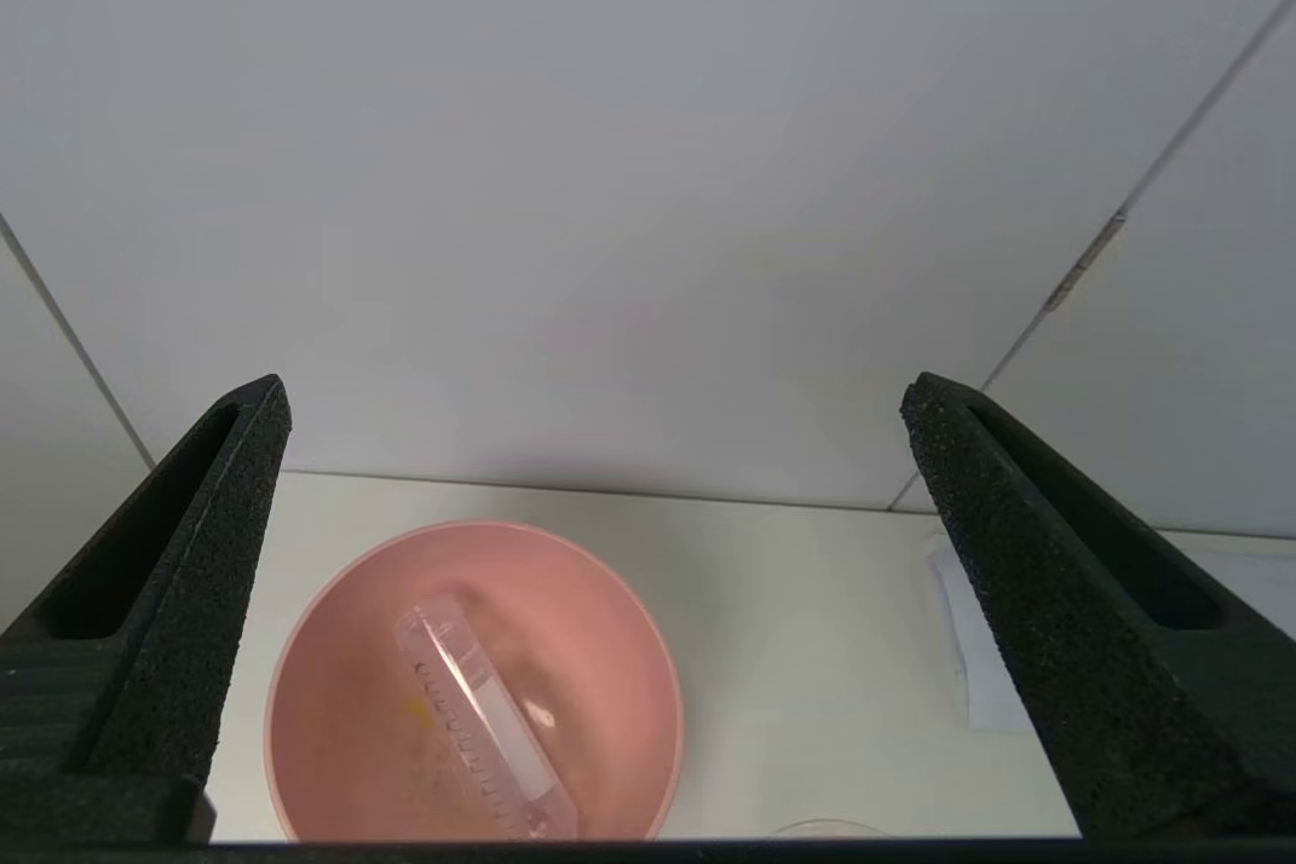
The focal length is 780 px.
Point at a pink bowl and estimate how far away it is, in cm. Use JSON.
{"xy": [595, 645], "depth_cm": 33.3}
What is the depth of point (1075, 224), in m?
0.27
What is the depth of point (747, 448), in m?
0.39
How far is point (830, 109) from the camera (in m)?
0.24
